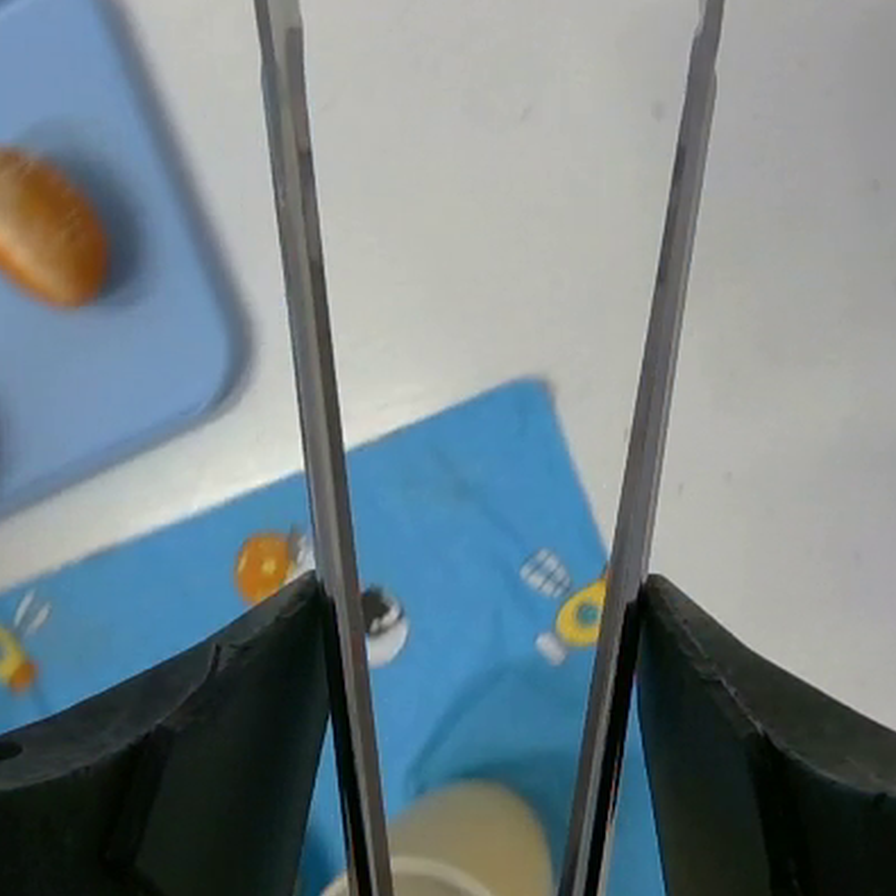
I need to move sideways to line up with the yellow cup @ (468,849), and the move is 1.1 cm to the left.
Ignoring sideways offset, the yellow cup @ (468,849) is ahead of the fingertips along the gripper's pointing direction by 1.8 cm.
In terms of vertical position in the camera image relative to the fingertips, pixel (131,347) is further up.
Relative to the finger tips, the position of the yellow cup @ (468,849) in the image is lower.
